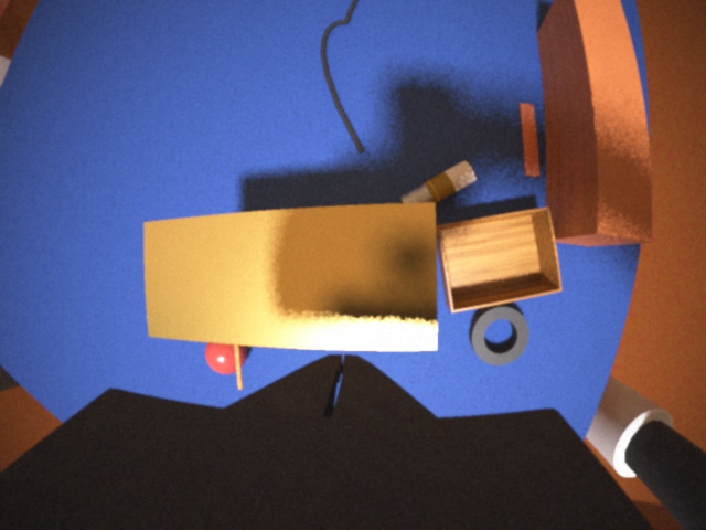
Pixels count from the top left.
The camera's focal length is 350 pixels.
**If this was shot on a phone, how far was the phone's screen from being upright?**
81 degrees

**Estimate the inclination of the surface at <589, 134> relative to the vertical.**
1 degree

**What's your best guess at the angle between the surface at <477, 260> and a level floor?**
0 degrees

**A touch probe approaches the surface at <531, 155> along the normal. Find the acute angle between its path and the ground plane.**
89 degrees

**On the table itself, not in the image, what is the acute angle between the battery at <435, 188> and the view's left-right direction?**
29 degrees

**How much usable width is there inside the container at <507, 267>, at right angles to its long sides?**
6.7 cm

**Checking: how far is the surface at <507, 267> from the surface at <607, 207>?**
12.2 cm

